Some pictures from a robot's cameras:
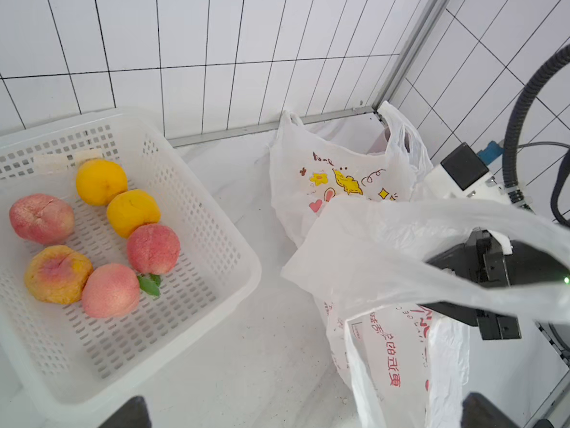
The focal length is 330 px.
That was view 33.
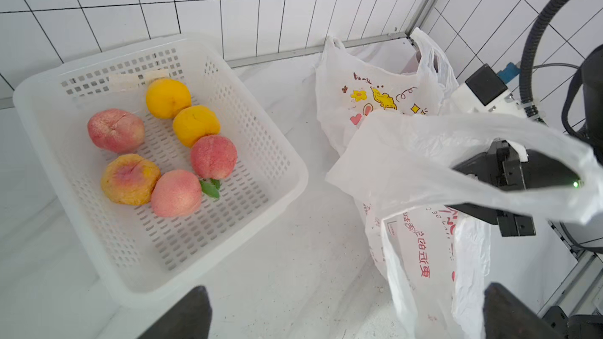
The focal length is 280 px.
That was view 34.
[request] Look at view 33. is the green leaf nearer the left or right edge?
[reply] left
